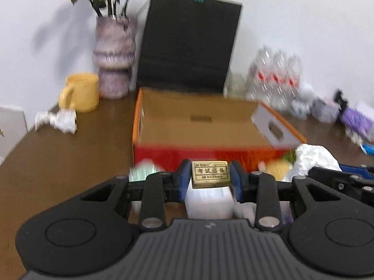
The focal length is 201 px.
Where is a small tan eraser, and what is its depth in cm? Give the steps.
Position in the image: (210, 173)
Endpoints: (210, 160), (211, 188)
Apparent span = √((211 - 210)² + (188 - 160)²) = 28 px
Physical span ≈ 1.9 cm
Distance = focal length · physical span / apparent span = 201 · 1.9 / 28 = 13.6 cm
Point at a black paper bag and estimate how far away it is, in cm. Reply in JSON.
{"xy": [185, 42], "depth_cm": 51.3}
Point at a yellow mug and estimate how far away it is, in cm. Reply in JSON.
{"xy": [79, 93], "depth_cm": 41.3}
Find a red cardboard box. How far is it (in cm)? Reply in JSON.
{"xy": [201, 123], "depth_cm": 51.4}
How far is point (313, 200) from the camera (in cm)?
6.8
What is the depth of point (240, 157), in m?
0.33
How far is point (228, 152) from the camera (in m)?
0.31
